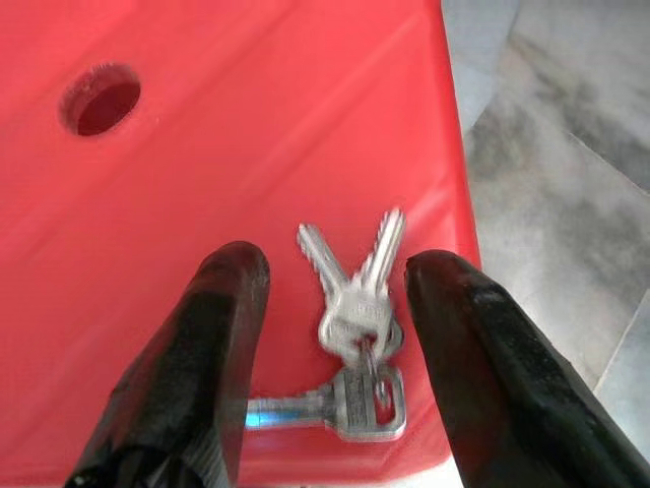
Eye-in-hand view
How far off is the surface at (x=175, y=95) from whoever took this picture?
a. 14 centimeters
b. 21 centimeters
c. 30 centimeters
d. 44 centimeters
a
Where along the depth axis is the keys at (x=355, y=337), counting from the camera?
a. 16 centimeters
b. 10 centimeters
b
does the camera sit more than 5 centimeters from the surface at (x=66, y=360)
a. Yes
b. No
a
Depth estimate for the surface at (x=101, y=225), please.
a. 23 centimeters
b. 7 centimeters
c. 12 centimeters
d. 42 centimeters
c
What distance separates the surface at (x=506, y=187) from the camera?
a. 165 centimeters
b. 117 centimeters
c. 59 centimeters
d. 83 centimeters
c
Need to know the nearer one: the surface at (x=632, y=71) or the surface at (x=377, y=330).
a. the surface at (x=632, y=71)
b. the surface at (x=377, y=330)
b
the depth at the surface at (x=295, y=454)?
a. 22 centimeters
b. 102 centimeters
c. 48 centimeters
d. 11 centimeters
d
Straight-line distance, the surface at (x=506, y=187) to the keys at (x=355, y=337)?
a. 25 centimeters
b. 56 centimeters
b
